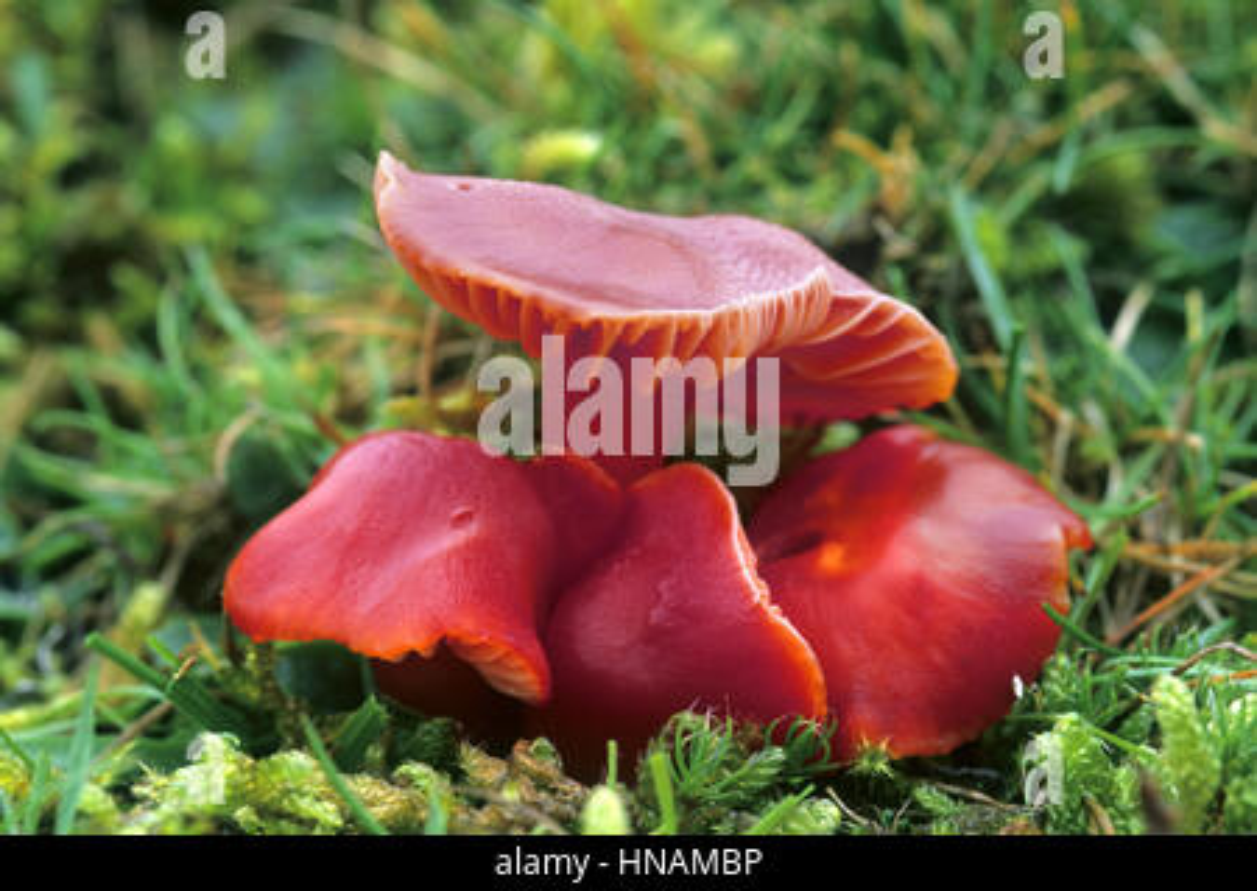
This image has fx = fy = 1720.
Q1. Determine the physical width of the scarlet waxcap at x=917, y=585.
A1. 3.0 cm

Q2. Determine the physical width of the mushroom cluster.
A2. 6.7 cm

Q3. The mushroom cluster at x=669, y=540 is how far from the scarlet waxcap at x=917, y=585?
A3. 2.4 cm

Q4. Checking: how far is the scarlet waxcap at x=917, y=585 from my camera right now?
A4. 16.3 cm

